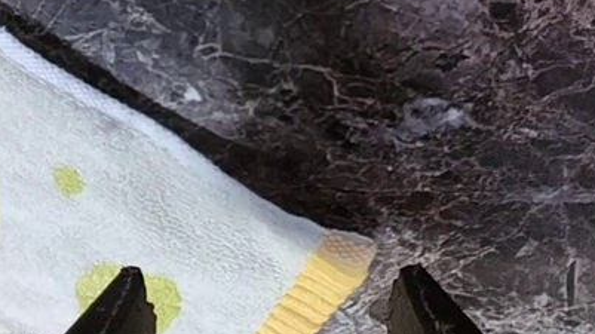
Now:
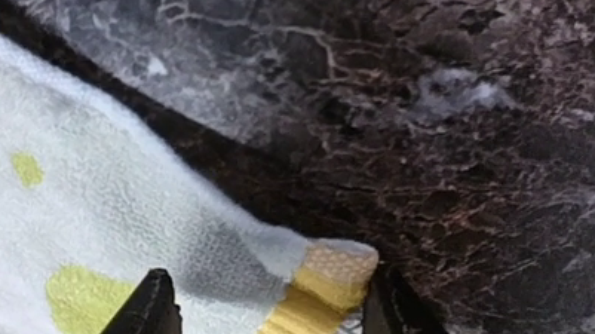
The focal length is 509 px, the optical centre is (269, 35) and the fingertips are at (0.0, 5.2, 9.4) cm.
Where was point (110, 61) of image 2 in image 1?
[151, 89]
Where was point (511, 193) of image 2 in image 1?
[473, 193]
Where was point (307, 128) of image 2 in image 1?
[315, 143]
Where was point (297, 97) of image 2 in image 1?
[308, 119]
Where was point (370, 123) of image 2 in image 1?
[364, 140]
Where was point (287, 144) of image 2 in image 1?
[298, 156]
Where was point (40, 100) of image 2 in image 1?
[92, 121]
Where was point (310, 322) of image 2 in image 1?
[316, 304]
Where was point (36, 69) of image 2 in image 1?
[88, 95]
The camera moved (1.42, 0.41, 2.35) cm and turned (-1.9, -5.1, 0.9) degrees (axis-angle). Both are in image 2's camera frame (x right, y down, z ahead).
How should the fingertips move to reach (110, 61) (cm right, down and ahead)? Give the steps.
In image 1: (151, 89)
Lens distortion: small
Corrected for the turn = (151, 89) rotated by (1.9, 5.1, -0.9) degrees = (199, 73)
Disparity in x = 199 - 110 = 89 px
Pixels from centre = 199 - 269 = -70 px
Depth = (focal length * move right - pixels from centre * move ahead) / disparity = (509 * 1.42 - (-70) * 2.35) / 89 = (722.78 - (-164.5)) / 89 = 887.28 / 89 = 10.0 cm
Right of the camera = (x - centre x) * depth / focal length = (110 - 269) * 10.0 / 509 = -3.1 cm
Down from the camera = (y - centre y) * depth / focal length = (61 - 35) * 10.0 / 509 = 0.5 cm
Offset = (right, down, depth) - fingertips = (-3.1, 0.5, 10.0) - (0.0, 5.2, 9.4) = (-3.1, -4.7, 0.6) cm
If I closed now, would that point be between the fingertips? no
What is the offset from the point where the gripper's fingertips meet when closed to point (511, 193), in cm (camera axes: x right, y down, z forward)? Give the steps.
In image 1: (473, 193)
Lens distortion: too large to triangulate
Estimated depth ≈ 8.4 cm
Right of the camera ≈ 4.5 cm
Down from the camera ≈ 2.9 cm
Offset = (right, down, depth) - fingertips = (4.5, 2.9, 8.4) - (0.0, 5.2, 9.4) = (4.5, -2.3, -1.0) cm
If I closed now, would that point be between the fingertips? no
